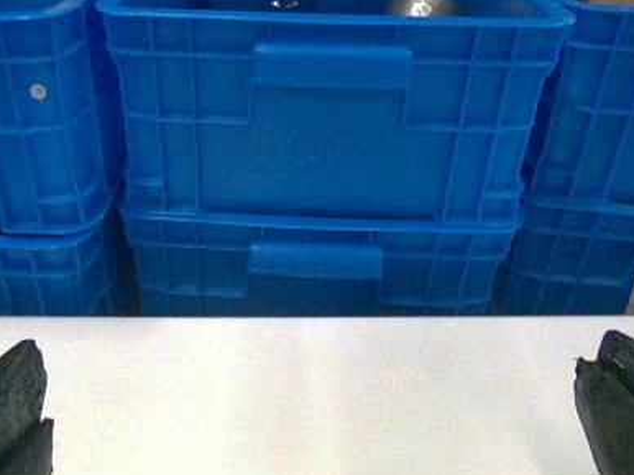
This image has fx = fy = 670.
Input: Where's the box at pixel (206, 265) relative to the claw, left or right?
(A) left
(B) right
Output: A
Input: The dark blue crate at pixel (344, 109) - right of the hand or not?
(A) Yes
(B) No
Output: A
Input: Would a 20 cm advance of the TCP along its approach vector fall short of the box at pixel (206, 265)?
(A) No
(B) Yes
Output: B
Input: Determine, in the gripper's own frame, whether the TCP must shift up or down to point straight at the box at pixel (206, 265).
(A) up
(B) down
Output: B
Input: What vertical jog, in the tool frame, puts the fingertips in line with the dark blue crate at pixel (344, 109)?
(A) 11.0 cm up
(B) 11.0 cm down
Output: B
